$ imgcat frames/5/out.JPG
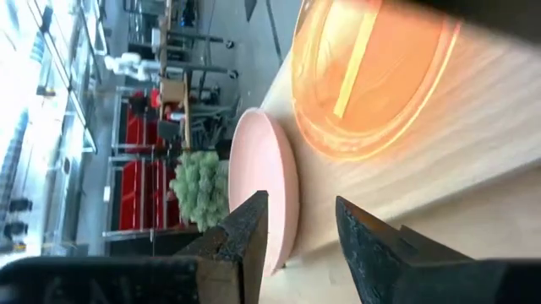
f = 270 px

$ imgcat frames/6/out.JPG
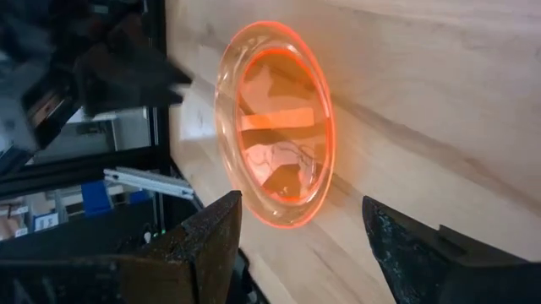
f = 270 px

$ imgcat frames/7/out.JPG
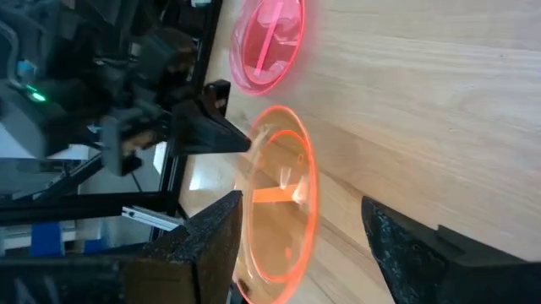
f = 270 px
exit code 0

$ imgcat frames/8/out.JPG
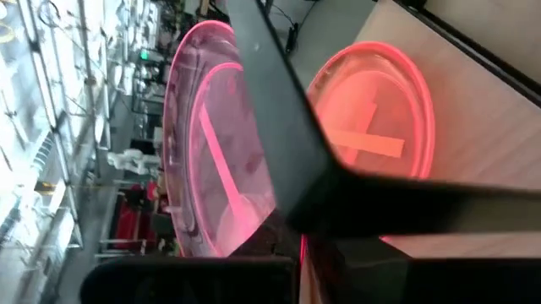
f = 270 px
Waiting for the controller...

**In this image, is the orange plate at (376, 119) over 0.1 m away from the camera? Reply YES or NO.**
YES

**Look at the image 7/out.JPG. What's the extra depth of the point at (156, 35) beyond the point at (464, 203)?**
Looks like 0.06 m.

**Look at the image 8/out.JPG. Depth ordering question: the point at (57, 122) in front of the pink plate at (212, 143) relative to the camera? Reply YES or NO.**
NO

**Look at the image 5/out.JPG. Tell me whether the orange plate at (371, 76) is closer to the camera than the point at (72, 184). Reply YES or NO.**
YES

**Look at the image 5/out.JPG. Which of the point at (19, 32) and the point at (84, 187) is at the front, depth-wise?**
The point at (19, 32) is closer.

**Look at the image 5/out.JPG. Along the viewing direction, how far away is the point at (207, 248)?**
Around 0.06 m.

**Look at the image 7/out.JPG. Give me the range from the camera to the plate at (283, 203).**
The depth is 0.34 m.

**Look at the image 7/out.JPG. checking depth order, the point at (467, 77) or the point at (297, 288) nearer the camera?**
The point at (467, 77), by the look of it.

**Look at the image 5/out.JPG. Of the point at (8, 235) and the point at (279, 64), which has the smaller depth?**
It's the point at (279, 64).

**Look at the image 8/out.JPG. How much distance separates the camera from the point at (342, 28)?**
1.80 m from the camera.

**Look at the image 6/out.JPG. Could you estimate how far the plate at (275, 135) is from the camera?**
The camera is 0.22 m from the plate at (275, 135).

